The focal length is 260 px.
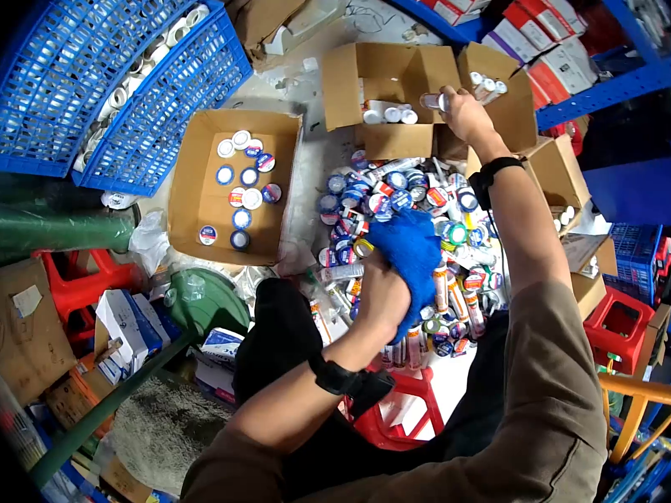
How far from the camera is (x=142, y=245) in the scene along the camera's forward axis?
2.638ft

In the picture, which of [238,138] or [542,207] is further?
[238,138]

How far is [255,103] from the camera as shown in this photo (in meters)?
0.839

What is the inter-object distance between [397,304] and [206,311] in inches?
31.91

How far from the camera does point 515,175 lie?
287 mm

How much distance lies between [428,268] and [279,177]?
70.5 centimetres

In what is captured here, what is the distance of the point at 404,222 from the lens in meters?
0.284

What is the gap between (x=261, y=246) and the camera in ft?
2.834

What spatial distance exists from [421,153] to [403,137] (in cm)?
8.6

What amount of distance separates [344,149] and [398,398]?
1.051 meters

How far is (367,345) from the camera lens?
0.275 meters

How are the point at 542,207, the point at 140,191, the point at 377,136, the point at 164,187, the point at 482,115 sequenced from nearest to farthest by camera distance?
1. the point at 542,207
2. the point at 482,115
3. the point at 377,136
4. the point at 140,191
5. the point at 164,187

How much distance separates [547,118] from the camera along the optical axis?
68.2 cm

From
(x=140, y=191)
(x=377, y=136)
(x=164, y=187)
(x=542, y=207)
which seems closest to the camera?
(x=542, y=207)

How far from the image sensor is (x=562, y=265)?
219mm

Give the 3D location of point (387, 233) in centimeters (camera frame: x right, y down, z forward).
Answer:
(5.7, -1.9, 28.0)

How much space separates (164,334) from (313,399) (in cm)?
77.5

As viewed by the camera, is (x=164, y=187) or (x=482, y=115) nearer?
(x=482, y=115)

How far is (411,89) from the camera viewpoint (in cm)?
78.8

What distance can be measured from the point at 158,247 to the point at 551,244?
1.086 m

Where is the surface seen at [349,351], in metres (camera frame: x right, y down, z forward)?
(0.015, 0.111, 0.274)

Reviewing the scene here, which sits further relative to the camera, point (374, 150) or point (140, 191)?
point (140, 191)

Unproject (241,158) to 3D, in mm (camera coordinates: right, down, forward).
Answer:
(-341, -329, 844)
